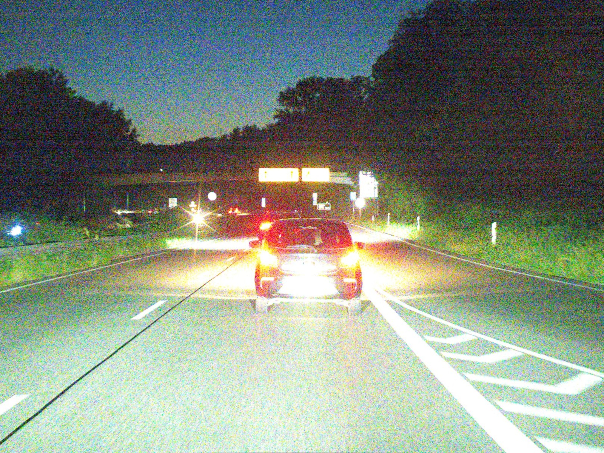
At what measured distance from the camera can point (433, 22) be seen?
7804 cm

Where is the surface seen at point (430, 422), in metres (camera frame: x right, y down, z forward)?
(0.96, 1.46, 9.69)

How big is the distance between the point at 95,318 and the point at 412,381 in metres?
7.75

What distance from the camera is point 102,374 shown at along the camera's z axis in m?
12.2

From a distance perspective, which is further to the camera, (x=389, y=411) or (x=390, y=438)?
(x=389, y=411)

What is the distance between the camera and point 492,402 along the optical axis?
1076cm

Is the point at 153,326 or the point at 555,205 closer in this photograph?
the point at 153,326

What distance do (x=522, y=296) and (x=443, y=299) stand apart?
166 cm

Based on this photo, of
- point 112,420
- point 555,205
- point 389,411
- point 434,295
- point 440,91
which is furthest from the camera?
point 440,91

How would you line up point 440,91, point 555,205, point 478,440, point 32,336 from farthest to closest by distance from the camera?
point 440,91, point 555,205, point 32,336, point 478,440

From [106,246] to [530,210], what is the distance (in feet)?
63.4

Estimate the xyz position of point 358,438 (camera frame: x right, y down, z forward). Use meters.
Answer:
(0.38, 1.44, 8.85)

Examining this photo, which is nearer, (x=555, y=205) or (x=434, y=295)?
(x=434, y=295)

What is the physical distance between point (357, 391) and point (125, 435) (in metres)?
2.95

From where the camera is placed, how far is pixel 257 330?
17041mm

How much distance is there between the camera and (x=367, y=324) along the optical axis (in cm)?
1834

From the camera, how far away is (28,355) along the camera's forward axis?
45.0 ft

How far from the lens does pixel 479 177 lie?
66387mm

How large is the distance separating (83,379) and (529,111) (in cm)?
3235

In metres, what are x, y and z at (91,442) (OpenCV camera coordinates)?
(-1.39, 1.42, 8.55)

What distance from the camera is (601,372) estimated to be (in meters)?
13.1

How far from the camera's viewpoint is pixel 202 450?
27.4 ft

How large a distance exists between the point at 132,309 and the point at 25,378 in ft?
28.4
